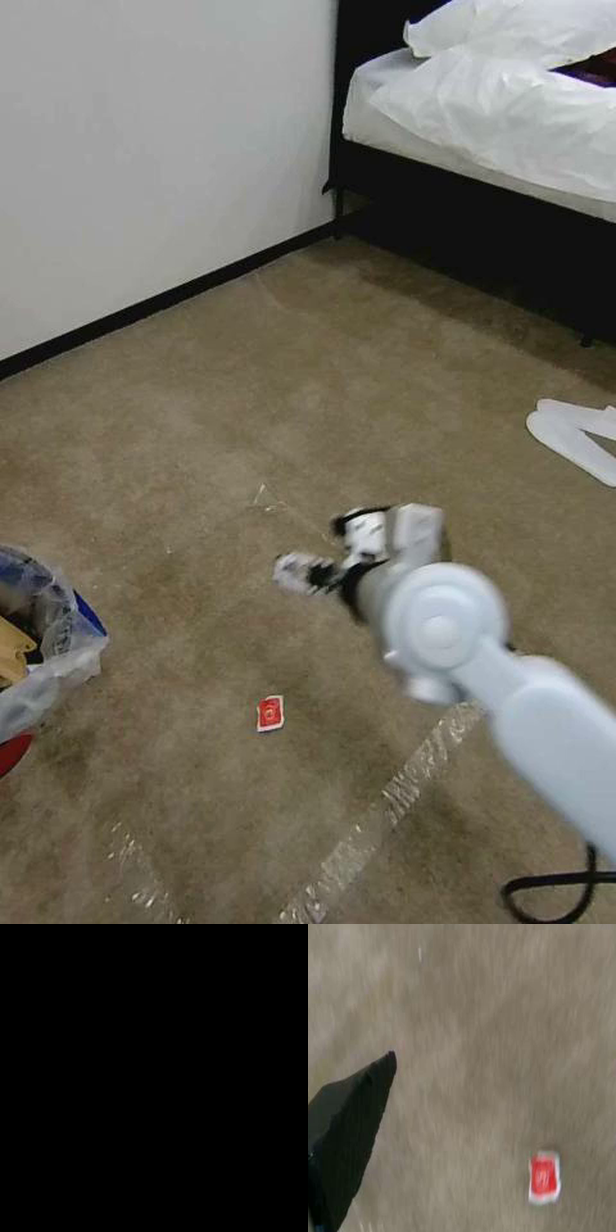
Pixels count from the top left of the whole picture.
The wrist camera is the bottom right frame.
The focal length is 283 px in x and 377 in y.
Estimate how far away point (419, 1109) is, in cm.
46.9
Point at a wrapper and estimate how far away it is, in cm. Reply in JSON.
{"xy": [545, 1177], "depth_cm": 37.3}
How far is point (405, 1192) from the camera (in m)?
0.451
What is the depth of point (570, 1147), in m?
0.375
